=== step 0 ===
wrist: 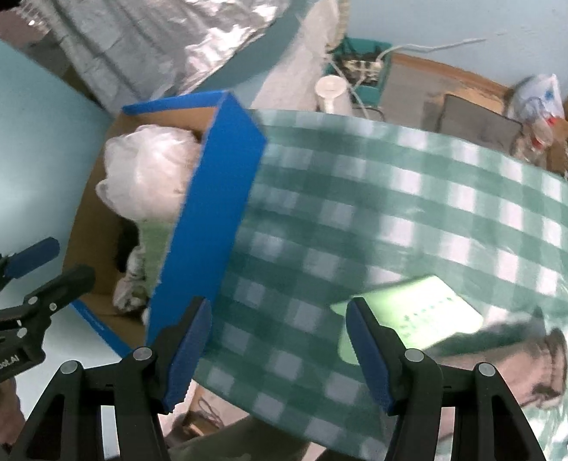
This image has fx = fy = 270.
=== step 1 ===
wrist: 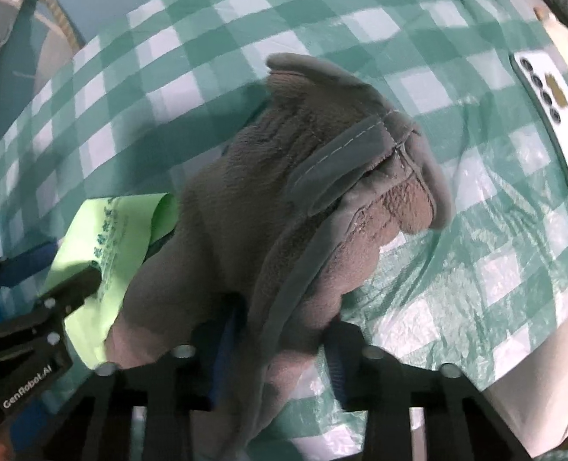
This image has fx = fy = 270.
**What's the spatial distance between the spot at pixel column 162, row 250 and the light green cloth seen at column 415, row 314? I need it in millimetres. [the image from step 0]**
285 millimeters.

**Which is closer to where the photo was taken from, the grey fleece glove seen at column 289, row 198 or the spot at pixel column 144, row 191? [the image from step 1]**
The grey fleece glove seen at column 289, row 198.

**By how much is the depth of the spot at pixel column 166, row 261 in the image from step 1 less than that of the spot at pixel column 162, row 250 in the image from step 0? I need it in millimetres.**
172 millimeters.

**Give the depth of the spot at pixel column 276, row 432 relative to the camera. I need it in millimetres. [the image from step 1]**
129 millimeters.

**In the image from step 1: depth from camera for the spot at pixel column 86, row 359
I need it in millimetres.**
145 millimeters.

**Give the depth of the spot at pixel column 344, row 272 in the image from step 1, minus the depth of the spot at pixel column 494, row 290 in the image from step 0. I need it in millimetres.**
-117 millimeters.

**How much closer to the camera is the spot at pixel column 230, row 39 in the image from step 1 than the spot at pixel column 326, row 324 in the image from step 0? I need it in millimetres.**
128 millimeters.

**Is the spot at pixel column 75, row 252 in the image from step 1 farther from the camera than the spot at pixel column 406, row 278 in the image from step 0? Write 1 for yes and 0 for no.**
0

